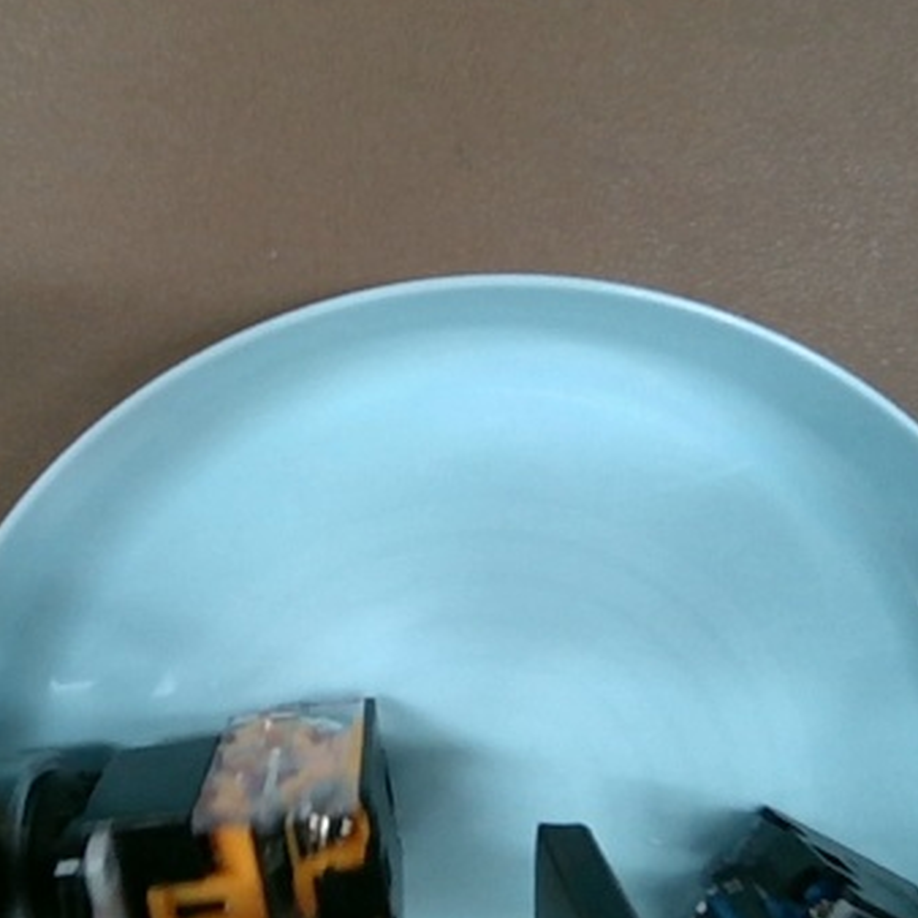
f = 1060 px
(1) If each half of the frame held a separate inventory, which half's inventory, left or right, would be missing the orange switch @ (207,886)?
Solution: right
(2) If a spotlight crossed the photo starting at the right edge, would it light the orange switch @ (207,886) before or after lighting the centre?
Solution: after
